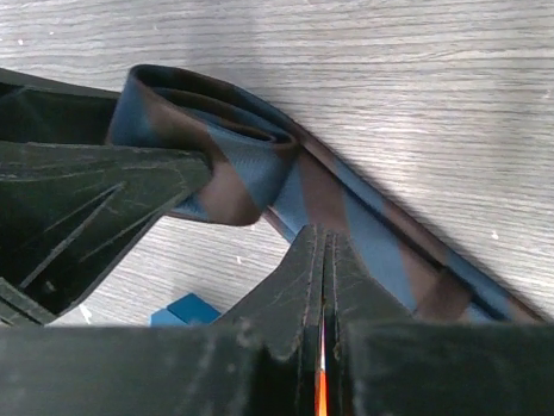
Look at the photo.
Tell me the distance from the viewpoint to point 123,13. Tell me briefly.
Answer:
282mm from the camera.
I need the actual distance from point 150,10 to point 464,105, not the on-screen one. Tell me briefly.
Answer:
171mm or so.
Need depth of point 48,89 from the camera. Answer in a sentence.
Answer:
That's 203mm.
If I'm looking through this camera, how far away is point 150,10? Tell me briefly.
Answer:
269mm from the camera.
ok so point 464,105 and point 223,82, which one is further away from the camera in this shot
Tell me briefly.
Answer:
Point 223,82, by depth.
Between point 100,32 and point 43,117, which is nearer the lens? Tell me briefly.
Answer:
Should be point 43,117.
